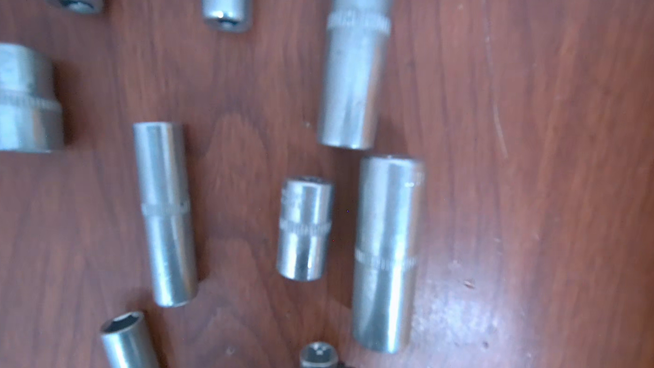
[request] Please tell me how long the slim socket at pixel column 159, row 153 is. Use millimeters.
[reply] 48 mm
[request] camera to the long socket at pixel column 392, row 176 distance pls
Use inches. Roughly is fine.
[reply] 3 in
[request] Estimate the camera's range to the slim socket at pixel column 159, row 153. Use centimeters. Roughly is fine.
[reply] 8 cm
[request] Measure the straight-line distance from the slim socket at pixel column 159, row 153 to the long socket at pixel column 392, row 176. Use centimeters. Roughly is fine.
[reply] 6 cm
